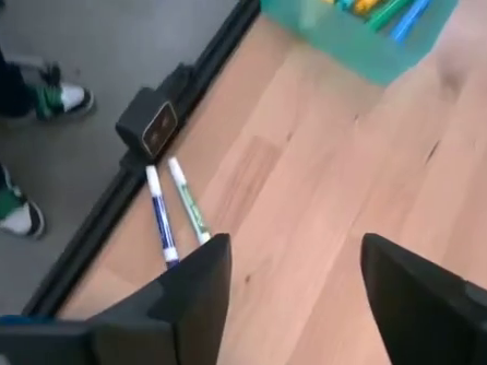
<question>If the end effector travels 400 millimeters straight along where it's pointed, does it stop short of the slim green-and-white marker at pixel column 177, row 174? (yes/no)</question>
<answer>no</answer>
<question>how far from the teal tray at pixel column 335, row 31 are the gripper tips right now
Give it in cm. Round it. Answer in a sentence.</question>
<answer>Measured from the fingertips, the teal tray at pixel column 335, row 31 is 31 centimeters away.</answer>
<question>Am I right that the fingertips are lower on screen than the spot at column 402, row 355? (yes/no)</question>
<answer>No.</answer>
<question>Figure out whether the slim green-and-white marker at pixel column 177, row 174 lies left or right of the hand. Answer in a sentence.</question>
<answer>Measured against the claw, the slim green-and-white marker at pixel column 177, row 174 lies left.</answer>
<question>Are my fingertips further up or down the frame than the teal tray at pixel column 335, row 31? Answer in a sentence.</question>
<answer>In the frame, the fingertips appear further down.</answer>
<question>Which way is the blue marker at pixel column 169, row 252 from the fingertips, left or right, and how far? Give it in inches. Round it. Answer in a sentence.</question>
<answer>Relative to the jaws, the side-to-side position of the blue marker at pixel column 169, row 252 is 4 inches left.</answer>
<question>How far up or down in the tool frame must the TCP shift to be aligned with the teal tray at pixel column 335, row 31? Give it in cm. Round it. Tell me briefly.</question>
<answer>You'd move 9 centimeters up.</answer>
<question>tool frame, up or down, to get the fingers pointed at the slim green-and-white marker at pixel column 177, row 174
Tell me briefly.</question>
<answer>It's down in the gripper's frame.</answer>
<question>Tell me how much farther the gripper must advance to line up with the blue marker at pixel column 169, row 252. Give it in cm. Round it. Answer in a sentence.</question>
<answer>Measured along the approach axis, the fingertips are short of the blue marker at pixel column 169, row 252 by 18 centimeters.</answer>
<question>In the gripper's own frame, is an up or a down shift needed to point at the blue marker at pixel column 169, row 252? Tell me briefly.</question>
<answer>Move down.</answer>
